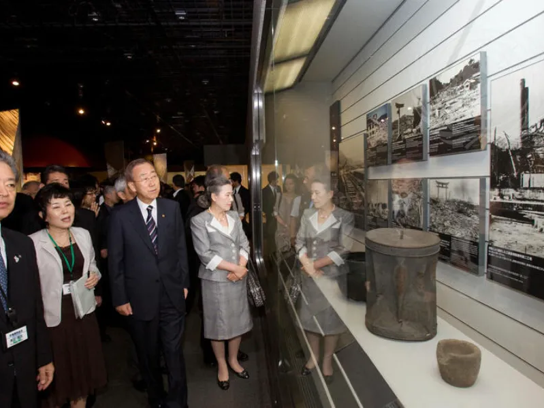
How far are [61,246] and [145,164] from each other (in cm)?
74

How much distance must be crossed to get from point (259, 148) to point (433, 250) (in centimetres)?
458

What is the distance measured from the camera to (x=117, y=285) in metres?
2.37

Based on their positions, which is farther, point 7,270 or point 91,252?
point 91,252

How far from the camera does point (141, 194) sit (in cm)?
245

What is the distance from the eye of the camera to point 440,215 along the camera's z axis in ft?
3.49

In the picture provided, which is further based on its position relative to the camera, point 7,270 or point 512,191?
point 7,270

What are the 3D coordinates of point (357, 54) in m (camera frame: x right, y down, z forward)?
(0.30, -0.52, 1.25)

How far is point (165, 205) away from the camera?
254 centimetres

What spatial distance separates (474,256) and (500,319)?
0.16 m

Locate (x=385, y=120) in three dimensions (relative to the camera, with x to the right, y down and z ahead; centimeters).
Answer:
(37, -27, 117)

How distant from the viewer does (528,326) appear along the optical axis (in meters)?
0.79

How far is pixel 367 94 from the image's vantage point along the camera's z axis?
48.7 inches

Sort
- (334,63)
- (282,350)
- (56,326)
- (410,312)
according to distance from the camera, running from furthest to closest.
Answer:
(282,350) → (56,326) → (334,63) → (410,312)

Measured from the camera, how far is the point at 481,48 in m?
0.89

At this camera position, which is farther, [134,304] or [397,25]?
[134,304]

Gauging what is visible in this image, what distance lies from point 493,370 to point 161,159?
13883 millimetres

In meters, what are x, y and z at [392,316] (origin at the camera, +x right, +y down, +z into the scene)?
(0.39, 0.36, 1.15)

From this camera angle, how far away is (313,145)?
147cm

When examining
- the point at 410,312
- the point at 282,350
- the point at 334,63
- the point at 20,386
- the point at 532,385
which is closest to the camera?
the point at 532,385

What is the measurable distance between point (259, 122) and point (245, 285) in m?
2.91

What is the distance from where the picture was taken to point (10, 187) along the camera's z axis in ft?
5.21

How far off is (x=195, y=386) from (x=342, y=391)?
6.78 feet
